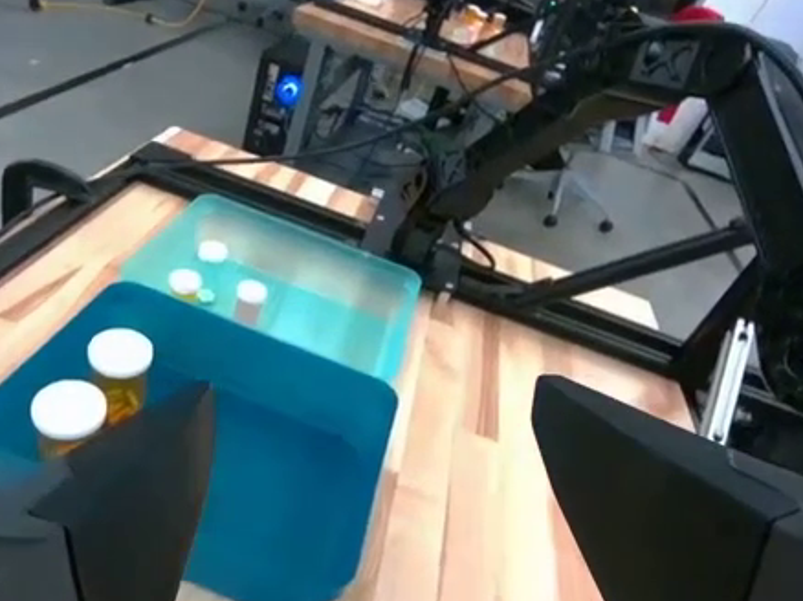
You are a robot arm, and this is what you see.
Question: Which sideways move, left or right, gets the gripper away from the white cap seen at (68, 405)?
Answer: right

Question: Straight-line distance from the fingertips of the gripper to the yellowish bottle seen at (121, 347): at most 40 inches? Answer yes or no.
Answer: yes

